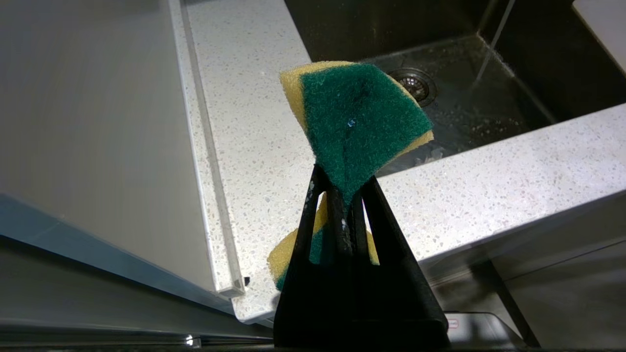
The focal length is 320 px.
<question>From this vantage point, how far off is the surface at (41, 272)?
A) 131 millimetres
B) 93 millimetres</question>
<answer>A</answer>
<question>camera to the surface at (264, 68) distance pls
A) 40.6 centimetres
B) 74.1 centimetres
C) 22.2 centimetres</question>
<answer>A</answer>
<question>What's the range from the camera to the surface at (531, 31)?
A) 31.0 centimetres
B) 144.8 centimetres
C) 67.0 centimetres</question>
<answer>C</answer>
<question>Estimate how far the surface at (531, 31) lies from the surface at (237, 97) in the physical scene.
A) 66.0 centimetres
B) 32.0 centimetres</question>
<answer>A</answer>
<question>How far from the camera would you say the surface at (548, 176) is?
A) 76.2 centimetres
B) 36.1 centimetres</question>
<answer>B</answer>
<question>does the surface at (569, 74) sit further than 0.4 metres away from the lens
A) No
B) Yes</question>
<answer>B</answer>
